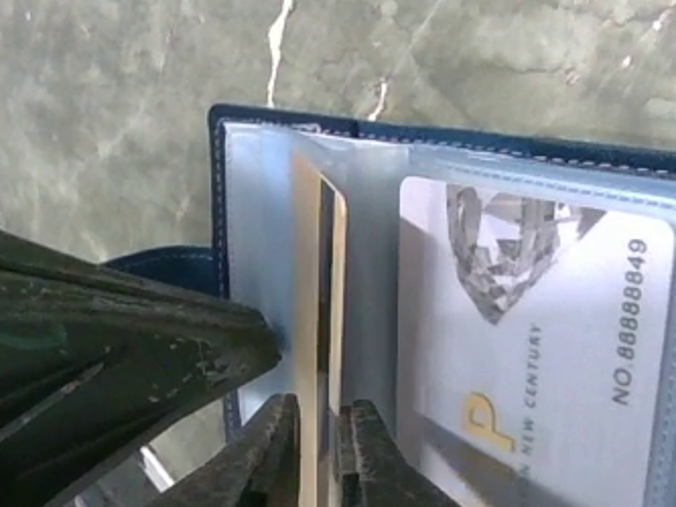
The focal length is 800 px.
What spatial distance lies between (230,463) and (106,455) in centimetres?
8.8

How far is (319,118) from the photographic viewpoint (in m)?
0.181

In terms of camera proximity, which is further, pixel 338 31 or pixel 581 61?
pixel 338 31

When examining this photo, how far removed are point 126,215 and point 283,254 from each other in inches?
3.91

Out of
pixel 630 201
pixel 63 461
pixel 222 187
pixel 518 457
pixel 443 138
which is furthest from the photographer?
pixel 222 187

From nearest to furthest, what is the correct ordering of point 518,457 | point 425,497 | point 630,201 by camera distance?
point 425,497
point 630,201
point 518,457

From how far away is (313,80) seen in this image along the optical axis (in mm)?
182

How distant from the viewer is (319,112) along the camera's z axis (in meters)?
0.182

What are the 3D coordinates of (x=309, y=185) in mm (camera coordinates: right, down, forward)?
(-6, -14, 168)

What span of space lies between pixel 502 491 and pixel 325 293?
54 millimetres

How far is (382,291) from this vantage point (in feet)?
0.514

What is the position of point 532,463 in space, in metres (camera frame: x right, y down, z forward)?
(0.033, 0.035, 0.132)

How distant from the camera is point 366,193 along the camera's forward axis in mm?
158

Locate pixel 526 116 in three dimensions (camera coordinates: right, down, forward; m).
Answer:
(0.033, -0.024, 0.140)

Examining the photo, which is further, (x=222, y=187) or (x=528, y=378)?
(x=222, y=187)

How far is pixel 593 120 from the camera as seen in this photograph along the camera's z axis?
130mm

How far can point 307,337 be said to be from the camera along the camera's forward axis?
0.580ft

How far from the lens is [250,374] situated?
7.56 inches

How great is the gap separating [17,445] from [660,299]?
0.459ft

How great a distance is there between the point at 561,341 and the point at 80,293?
10.4cm

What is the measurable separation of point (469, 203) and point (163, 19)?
13.0 centimetres

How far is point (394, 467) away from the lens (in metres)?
0.103

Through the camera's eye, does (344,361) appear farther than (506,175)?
Yes
